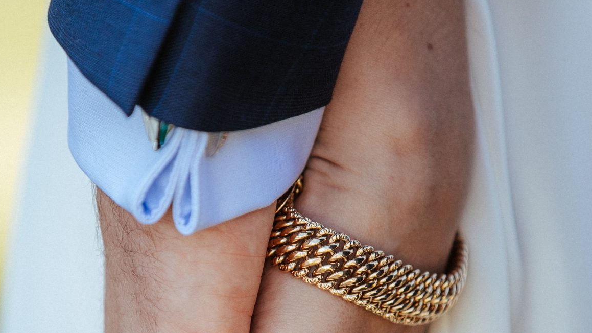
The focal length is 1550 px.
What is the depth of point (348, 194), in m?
0.558
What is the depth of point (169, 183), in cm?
53.2
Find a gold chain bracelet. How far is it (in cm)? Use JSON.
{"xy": [362, 268], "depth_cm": 55.1}
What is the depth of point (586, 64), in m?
0.634
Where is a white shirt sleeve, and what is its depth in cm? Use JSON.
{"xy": [183, 161], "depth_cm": 52.7}
